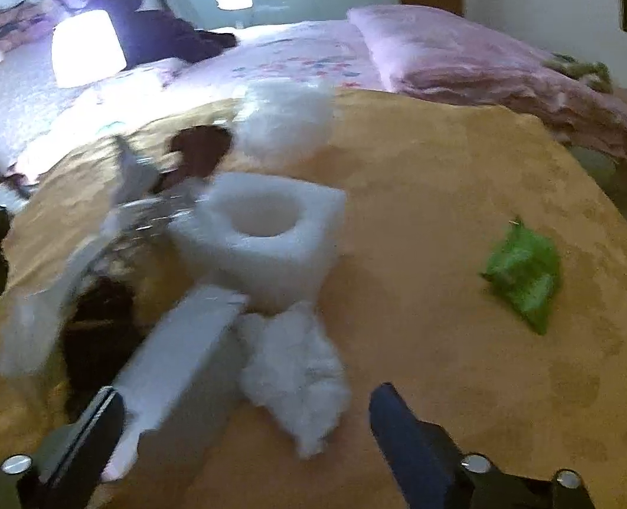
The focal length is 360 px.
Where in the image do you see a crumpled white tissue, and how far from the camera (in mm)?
[297, 381], 140 mm

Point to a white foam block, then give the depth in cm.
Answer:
[267, 240], 16.7 cm

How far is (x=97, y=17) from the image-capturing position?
631 millimetres

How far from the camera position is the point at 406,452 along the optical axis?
0.081 meters

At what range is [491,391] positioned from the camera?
0.487 feet

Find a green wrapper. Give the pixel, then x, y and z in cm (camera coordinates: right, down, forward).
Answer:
(522, 268), at (11.8, 0.4, 18.0)

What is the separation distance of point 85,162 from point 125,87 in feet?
3.098

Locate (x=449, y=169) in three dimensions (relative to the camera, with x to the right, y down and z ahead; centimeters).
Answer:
(11.5, -7.2, 28.4)

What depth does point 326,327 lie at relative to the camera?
17.8 cm

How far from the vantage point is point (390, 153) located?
0.305 metres

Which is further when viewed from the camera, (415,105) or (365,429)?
(415,105)

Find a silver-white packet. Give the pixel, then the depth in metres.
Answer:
(179, 375), 0.126 metres

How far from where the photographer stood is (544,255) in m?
0.180

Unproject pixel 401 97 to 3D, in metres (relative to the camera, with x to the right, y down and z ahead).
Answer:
(0.114, -0.194, 0.413)

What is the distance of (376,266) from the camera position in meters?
0.208

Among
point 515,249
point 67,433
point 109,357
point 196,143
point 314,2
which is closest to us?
point 67,433

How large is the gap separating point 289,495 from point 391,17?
163.3cm

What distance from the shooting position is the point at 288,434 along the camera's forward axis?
139 millimetres

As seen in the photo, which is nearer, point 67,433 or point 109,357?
point 67,433

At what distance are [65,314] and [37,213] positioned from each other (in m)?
0.233

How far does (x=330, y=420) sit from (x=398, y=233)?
0.133 meters
